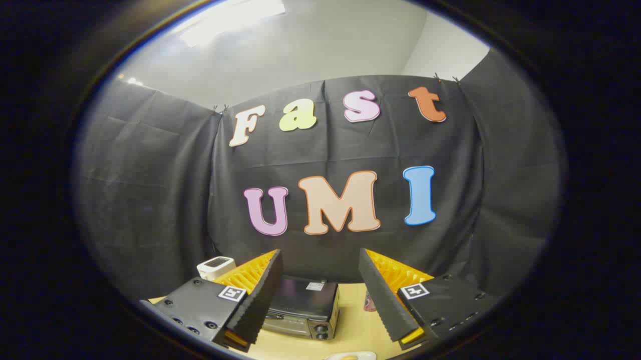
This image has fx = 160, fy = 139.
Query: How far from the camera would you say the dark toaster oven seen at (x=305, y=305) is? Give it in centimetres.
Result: 34.6
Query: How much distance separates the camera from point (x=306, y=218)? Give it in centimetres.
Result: 76.4
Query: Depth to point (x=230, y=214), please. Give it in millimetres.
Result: 887
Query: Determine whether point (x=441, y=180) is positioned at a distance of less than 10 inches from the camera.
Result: No
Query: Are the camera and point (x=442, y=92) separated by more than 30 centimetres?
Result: Yes
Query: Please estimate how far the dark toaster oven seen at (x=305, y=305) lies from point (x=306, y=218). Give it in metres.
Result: 0.472
